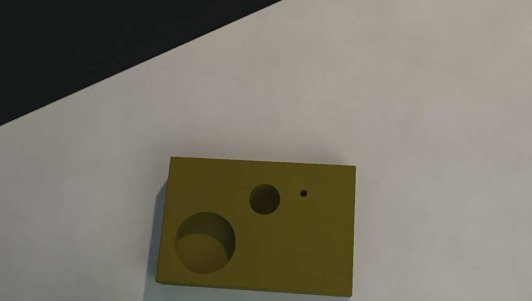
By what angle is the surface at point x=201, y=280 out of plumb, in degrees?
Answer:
89
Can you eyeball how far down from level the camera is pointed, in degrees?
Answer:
72
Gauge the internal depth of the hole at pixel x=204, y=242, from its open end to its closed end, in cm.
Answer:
1
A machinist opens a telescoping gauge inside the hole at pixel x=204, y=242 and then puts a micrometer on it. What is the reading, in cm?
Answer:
4
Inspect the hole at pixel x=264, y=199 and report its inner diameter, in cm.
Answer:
2
